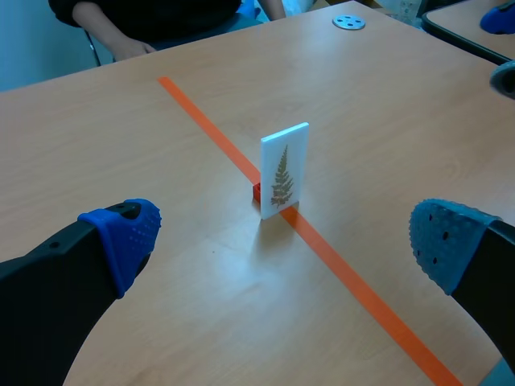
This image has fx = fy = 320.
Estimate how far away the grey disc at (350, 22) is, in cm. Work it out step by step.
Actual size ≈ 7.8 cm
Opposite edges: (332, 22), (364, 22)
Size in pixels = 364 - 332 = 32 px
Distance = focal length × actual size / size in pixels = 320 × 7.8 / 32 = 78.0 cm
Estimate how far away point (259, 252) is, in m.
0.346
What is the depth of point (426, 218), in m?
0.100
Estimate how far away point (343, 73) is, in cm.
59.5
